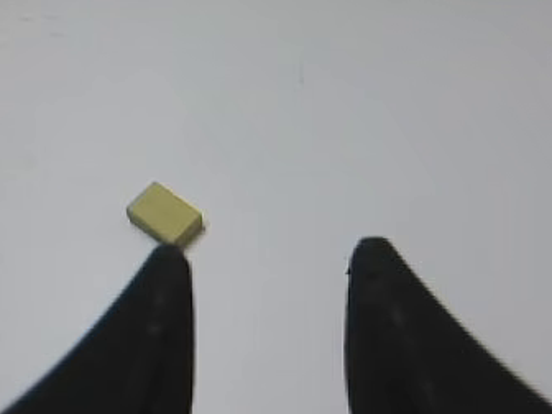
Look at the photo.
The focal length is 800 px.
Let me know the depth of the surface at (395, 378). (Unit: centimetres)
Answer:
9.2
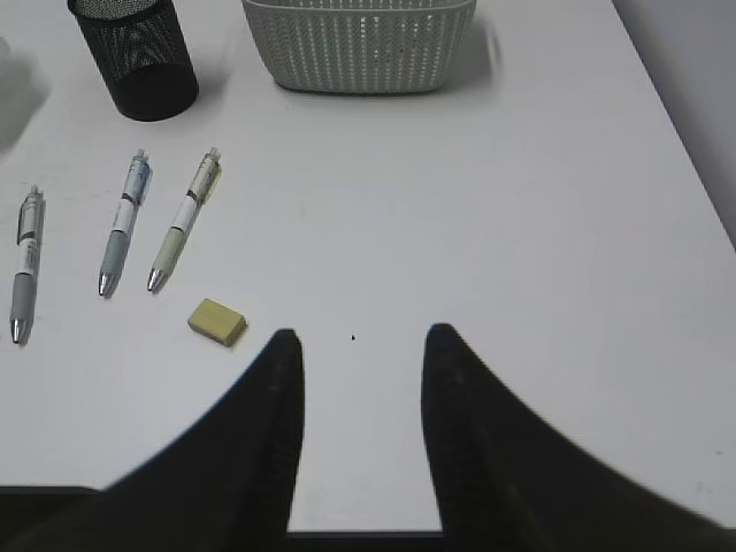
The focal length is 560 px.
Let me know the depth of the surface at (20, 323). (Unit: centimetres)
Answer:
38.4
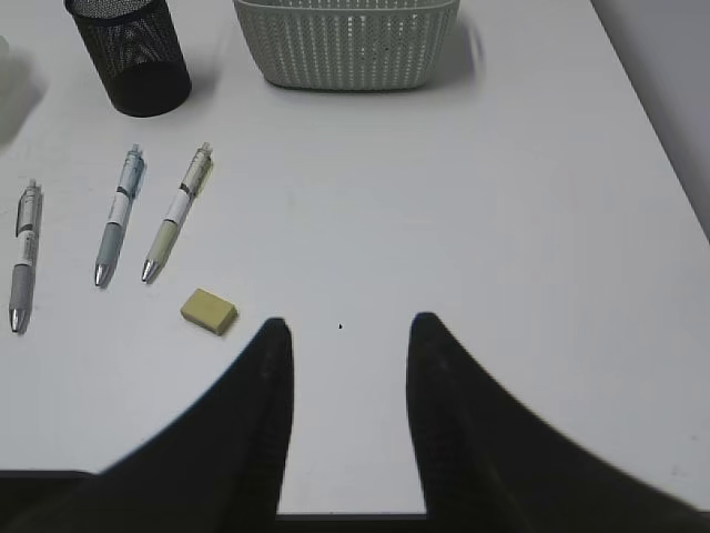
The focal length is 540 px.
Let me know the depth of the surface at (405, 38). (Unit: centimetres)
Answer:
47.3
